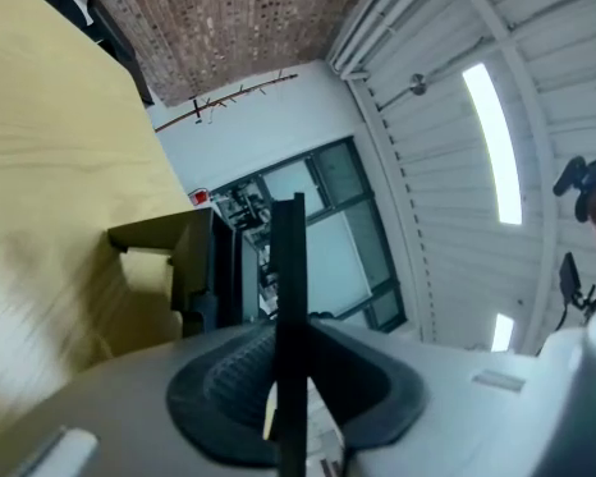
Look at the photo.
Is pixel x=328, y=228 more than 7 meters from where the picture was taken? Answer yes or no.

no

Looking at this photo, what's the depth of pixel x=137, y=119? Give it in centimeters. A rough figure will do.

23 centimeters

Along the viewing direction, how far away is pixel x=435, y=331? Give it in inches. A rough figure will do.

121 inches

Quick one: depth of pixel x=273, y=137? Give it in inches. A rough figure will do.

84 inches

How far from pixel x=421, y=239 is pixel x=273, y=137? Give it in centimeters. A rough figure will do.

252 centimeters

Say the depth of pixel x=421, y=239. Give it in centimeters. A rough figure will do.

262 centimeters

